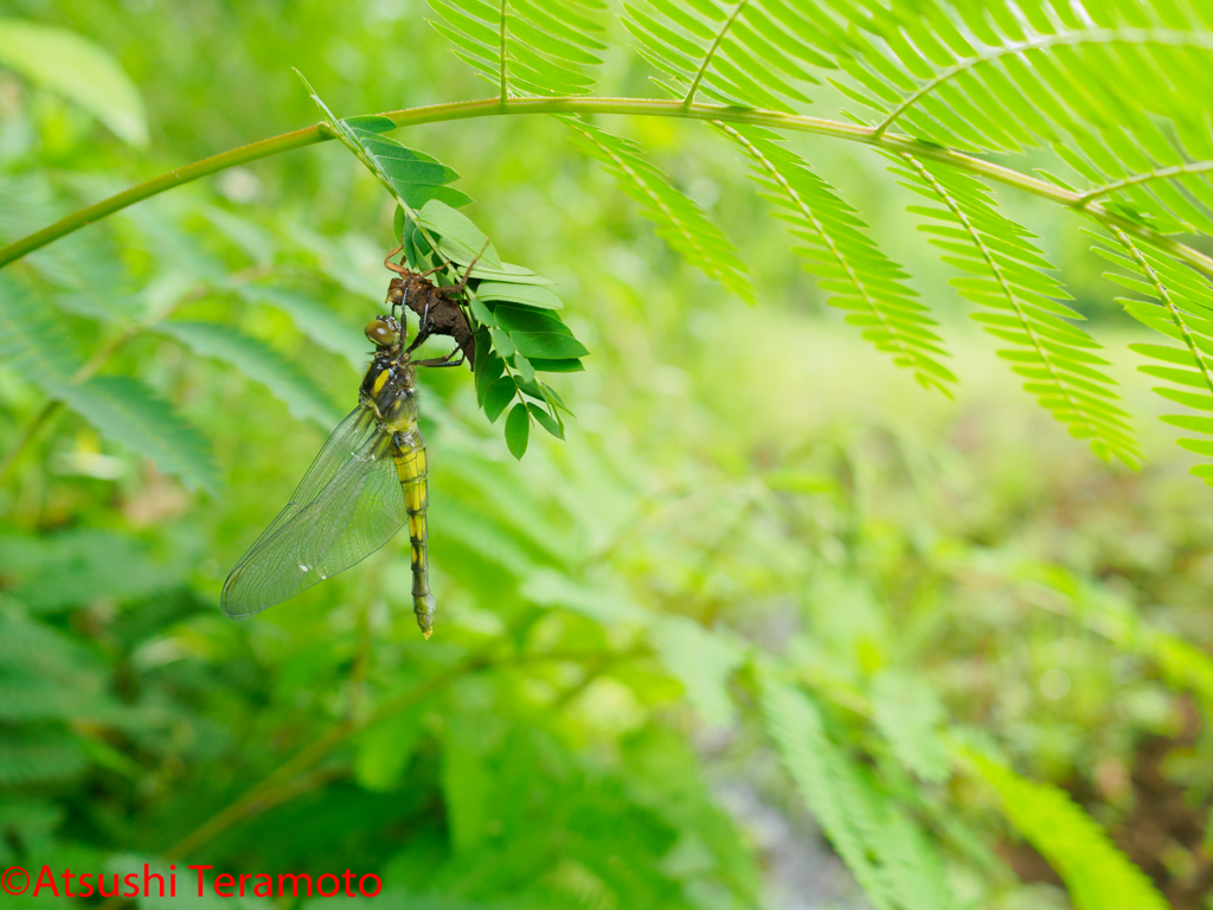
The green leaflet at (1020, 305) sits 5 inches from the camera.
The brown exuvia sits 5 inches from the camera.
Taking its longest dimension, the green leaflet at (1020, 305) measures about 2 inches.
